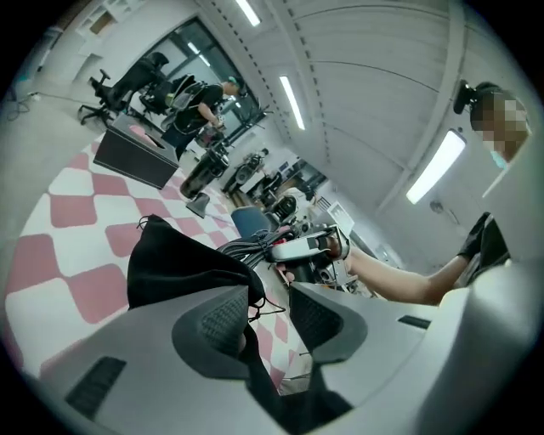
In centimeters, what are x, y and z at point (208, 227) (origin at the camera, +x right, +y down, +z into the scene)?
(-21.0, 2.6, 41.4)

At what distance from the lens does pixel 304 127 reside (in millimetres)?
2425

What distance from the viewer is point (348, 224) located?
0.230 metres

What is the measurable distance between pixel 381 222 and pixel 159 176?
12.956 feet

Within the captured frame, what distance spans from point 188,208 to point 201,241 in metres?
0.128

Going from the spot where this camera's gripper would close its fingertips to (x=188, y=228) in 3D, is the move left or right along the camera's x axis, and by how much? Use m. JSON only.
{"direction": "left", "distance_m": 0.236}

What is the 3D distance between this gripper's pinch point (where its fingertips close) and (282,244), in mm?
79

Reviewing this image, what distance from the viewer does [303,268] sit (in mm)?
203

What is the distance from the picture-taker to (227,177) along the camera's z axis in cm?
361.4

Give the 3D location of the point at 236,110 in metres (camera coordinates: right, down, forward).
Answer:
(-0.974, -3.160, 3.015)

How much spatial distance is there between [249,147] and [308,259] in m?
4.053

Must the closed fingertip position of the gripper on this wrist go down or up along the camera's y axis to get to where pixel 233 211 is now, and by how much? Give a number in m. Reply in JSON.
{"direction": "up", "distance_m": 0.126}

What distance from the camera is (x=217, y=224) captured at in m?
0.474

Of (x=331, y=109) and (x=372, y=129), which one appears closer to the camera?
(x=372, y=129)

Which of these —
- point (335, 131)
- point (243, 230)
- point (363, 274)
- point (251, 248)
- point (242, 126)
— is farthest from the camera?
point (335, 131)

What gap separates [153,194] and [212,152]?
0.213 meters

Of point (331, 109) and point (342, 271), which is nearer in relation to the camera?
point (342, 271)

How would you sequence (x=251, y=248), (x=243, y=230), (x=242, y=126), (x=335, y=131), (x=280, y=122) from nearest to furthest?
(x=251, y=248), (x=243, y=230), (x=242, y=126), (x=335, y=131), (x=280, y=122)

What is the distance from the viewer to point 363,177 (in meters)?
2.436

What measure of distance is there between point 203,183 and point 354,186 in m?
3.565

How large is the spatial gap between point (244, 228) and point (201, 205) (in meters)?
0.820

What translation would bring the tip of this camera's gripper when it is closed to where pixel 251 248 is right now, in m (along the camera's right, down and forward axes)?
(-0.036, -0.012, 0.071)

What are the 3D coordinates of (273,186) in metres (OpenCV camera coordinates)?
(0.099, -1.146, 4.356)

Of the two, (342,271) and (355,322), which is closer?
(355,322)

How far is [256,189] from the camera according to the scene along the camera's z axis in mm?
4376

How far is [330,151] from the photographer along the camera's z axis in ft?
9.338

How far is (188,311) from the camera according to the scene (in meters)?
0.055
